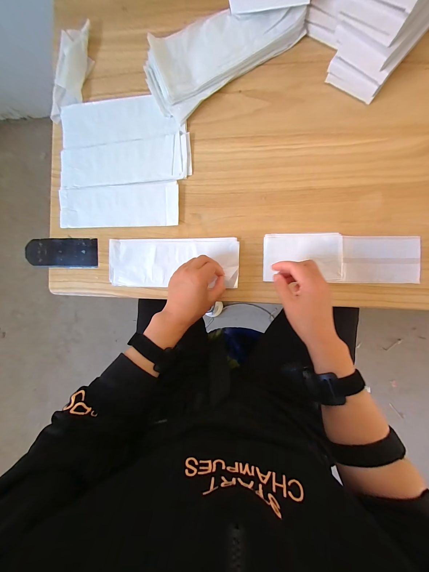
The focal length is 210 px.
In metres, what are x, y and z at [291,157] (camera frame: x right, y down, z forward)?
(0.138, -0.230, 0.379)

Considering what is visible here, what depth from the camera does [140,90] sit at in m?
0.432

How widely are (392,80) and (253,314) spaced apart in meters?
0.724

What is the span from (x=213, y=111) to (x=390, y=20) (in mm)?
255

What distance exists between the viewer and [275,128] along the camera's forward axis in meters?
0.382

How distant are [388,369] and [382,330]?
148 mm

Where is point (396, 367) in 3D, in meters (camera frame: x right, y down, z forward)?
(0.695, 0.311, 0.811)

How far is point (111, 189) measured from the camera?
425 mm

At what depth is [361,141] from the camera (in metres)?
0.360

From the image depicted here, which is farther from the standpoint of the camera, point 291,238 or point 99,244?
point 99,244

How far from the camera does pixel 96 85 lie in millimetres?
439

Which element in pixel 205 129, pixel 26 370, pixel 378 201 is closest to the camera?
pixel 378 201

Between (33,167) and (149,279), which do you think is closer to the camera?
(149,279)

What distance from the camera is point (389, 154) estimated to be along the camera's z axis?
1.164 feet

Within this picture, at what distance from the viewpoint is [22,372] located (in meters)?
1.113

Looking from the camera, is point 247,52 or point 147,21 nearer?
point 247,52

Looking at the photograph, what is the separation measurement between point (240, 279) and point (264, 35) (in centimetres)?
41.3

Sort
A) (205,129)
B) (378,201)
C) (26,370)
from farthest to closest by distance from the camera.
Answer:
(26,370) → (205,129) → (378,201)

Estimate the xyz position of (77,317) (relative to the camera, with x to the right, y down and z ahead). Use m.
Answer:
(-0.668, 0.155, 1.034)

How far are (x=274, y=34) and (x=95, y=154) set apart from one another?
0.383 metres

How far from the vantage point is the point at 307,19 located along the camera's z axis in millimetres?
348

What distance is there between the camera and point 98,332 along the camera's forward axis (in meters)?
1.099

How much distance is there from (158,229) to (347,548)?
0.509 m
